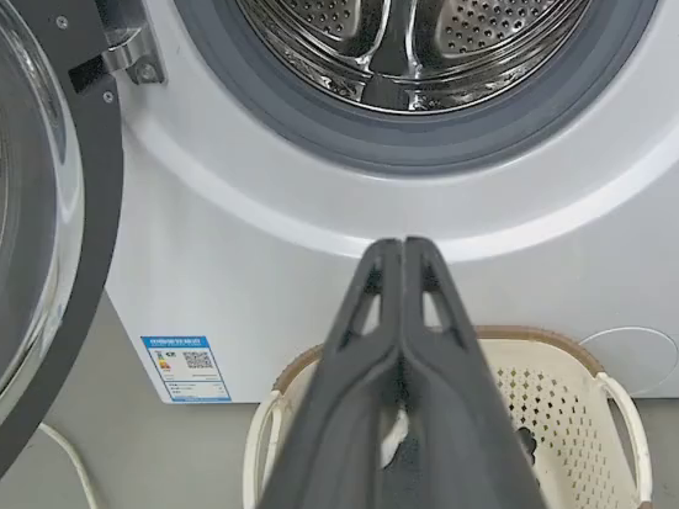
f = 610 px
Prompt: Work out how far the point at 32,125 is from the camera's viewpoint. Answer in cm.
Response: about 31.6 centimeters

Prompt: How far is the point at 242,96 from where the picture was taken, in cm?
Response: about 46.2 centimeters

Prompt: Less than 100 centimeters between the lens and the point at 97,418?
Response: yes

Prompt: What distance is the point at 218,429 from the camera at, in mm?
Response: about 705 millimeters

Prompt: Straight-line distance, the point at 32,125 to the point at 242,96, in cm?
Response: about 17.5 centimeters

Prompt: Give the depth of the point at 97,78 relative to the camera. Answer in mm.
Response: about 416 millimeters

